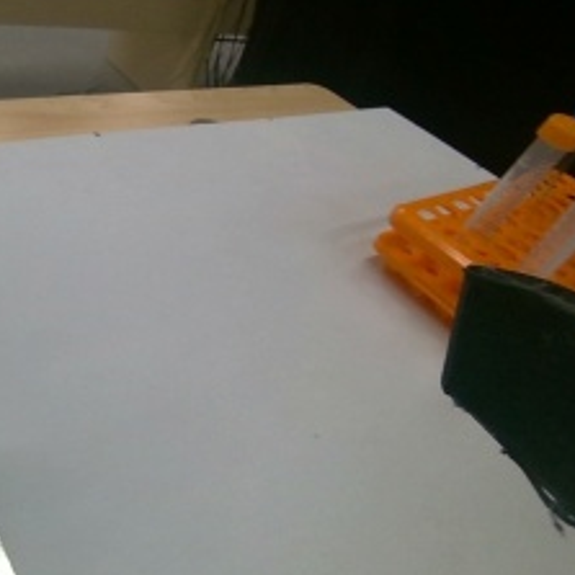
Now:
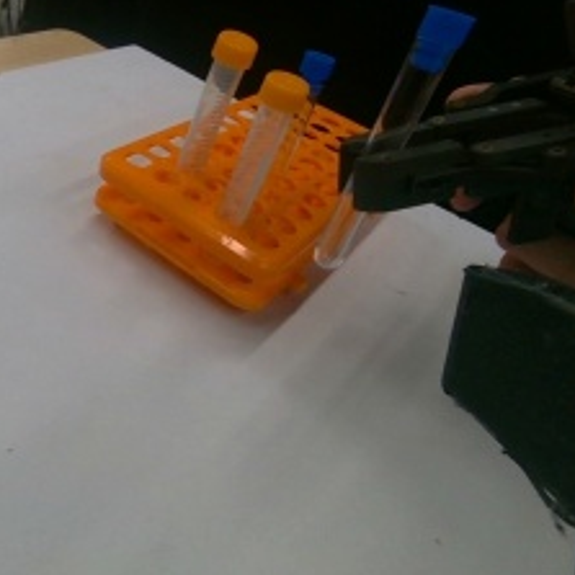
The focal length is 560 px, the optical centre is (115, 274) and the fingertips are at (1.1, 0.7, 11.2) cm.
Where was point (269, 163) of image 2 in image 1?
out of view
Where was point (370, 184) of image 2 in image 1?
out of view
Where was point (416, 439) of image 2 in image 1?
out of view
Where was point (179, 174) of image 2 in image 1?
[466, 234]
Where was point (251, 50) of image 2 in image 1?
out of view
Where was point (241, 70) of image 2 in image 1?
[564, 151]
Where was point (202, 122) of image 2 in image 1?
[504, 192]
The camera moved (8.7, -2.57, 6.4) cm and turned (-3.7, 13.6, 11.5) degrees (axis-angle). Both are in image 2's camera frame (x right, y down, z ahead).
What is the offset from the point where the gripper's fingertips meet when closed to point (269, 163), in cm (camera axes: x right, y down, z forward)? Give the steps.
In image 1: out of view, so can't triangulate
Estimated depth ≈ 27.5 cm
Right of the camera = (x - centre x) · depth / focal length = (269 - 115) · 27.5 / 560 = 7.6 cm
Down from the camera = (y - centre y) · depth / focal length = (163 - 274) · 27.5 / 560 = -5.5 cm
From the fingertips = (right, down, depth) - fingertips = (7.6, -5.5, 27.5) - (1.1, 0.7, 11.2) = (6.5, -6.2, 16.3) cm
Between the fingers? no
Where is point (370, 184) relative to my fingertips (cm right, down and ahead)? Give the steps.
In image 1: out of view, so can't triangulate
Estimated depth ≈ 21.8 cm
Right of the camera = (x - centre x) · depth / focal length = (370 - 115) · 21.8 / 560 = 9.9 cm
Down from the camera = (y - centre y) · depth / focal length = (184 - 274) · 21.8 / 560 = -3.5 cm
From the fingertips = (right, down, depth) - fingertips = (9.9, -3.5, 21.8) - (1.1, 0.7, 11.2) = (8.8, -4.2, 10.6) cm
Between the fingers? no
